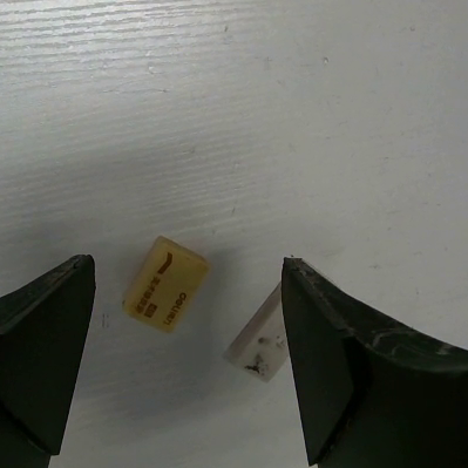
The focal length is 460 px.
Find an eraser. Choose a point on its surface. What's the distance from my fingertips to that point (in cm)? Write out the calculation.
Where the fingertips would meet: pixel (185, 267), depth: about 14.9 cm
Eraser: pixel (168, 282), depth: about 17.9 cm
Ahead = object depth - fingertip depth = 17.9 - 14.9 = 3.0 cm
Right of the fingertips: about -0.8 cm
Down from the fingertips: about 0.9 cm
Total distance = sqrt(ahead^2 + right^2 + down^2) = sqrt(3.0^2 + (-0.8)^2 + 0.9^2) = 3.2 cm
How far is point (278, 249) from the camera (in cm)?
20.0
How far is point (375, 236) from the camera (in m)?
0.21
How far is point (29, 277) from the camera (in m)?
0.18
